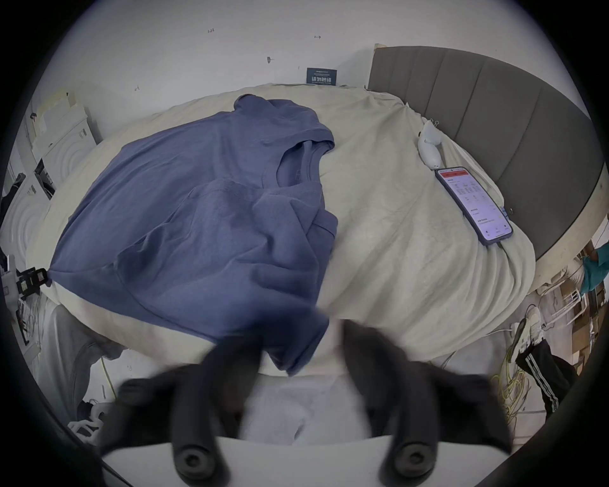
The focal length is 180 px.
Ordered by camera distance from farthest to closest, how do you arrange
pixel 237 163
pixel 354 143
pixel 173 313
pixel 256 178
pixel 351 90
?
pixel 351 90, pixel 354 143, pixel 237 163, pixel 256 178, pixel 173 313

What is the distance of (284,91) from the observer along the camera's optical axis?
52.8 cm

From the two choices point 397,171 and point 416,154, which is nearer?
point 397,171

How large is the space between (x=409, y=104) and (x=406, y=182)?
1.591 ft

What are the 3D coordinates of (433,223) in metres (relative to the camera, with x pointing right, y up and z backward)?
(0.153, 0.025, -0.179)

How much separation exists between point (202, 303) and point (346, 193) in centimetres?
20.4

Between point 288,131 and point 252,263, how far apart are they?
0.250m

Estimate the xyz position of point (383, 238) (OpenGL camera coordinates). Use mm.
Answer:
(76, 5, -166)

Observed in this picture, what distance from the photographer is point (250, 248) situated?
20.9cm

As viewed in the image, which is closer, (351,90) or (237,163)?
(237,163)

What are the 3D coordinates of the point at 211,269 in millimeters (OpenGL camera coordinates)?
(-113, -30, -198)

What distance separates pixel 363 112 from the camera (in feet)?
1.196

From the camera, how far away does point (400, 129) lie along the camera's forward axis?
1.052 ft

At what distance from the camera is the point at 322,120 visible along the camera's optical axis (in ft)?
1.064

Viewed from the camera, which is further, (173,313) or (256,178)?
(256,178)

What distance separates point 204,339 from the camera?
16.5 centimetres

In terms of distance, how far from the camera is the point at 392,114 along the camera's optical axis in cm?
36.9

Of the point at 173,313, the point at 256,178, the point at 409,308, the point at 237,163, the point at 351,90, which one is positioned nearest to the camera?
the point at 409,308

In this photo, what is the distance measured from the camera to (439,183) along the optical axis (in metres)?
0.230

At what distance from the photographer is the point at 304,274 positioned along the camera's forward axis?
0.624 ft

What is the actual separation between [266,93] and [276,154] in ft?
1.839

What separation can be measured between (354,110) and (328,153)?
0.254 metres

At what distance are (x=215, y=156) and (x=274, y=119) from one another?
6.46 inches
